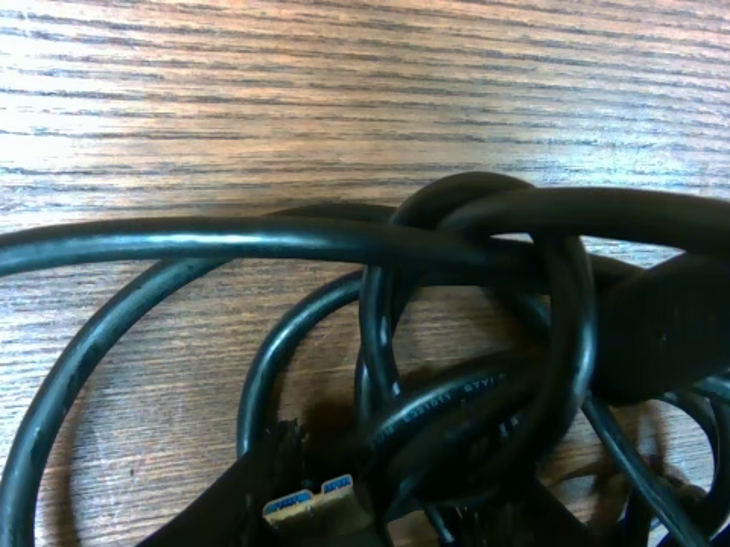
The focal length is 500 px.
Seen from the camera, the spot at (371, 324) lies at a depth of 8.9 centimetres.
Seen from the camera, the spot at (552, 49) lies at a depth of 9.6 centimetres.
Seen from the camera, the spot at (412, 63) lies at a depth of 9.1 centimetres.
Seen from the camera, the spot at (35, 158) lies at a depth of 8.1 centimetres.
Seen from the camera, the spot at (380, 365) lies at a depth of 9.2 centimetres.
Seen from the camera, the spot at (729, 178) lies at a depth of 11.4 centimetres.
